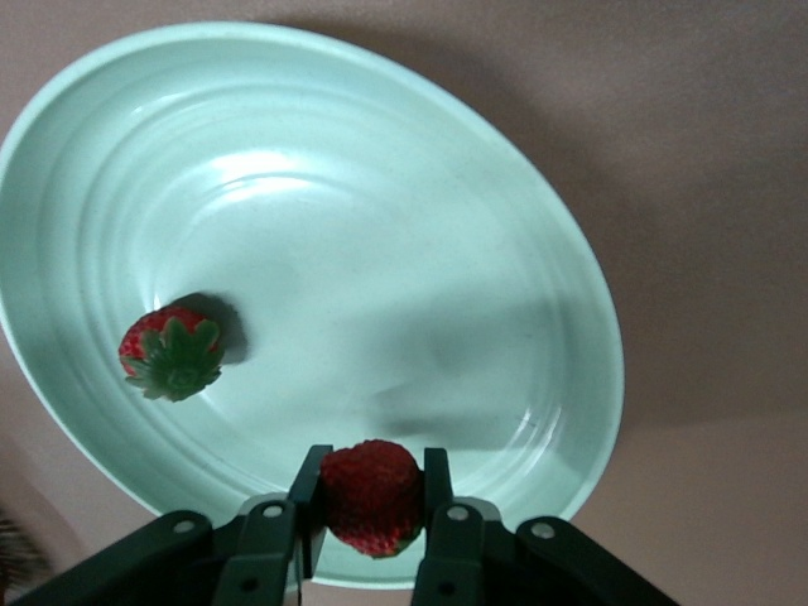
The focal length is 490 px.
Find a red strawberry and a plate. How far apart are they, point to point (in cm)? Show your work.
Red strawberry: at (371, 479), depth ≈ 13.8 cm
Plate: at (270, 171), depth ≈ 14.1 cm
Difference in the image plane ≈ 9.3 cm
Depth difference = 14.1 - 13.8 = 0.3 cm
Straight-line distance = √(difference in the image plane² + depth difference²) = √(9.3² + 0.3²) = 9.3 cm
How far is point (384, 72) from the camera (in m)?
0.099
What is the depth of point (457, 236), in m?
0.137
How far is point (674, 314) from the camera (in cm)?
14.2
